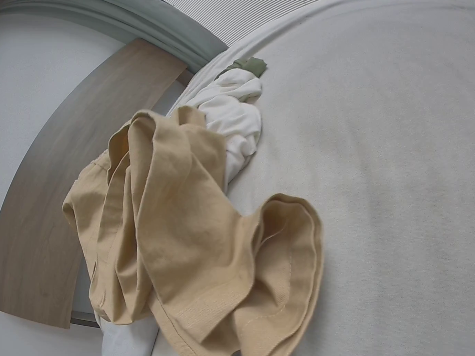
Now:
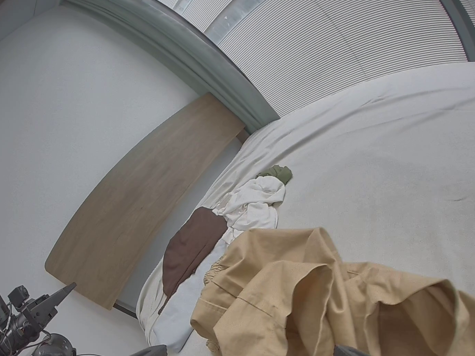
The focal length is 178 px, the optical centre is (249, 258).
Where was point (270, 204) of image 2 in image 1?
[240, 99]
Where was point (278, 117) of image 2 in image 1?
[227, 47]
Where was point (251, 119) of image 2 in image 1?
[194, 56]
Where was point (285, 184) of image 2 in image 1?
[258, 76]
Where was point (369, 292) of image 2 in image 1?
moved
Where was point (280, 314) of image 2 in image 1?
moved
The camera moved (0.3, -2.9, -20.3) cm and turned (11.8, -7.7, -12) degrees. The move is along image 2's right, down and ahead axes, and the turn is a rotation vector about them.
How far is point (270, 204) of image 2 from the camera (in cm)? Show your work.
Same point in image 1: (240, 99)
Lens distortion: too large to triangulate
Depth by eye ≈ 43.5 cm
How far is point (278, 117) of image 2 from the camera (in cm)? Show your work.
Same point in image 1: (227, 47)
Lens distortion: too large to triangulate
Depth by eye ≈ 103.1 cm
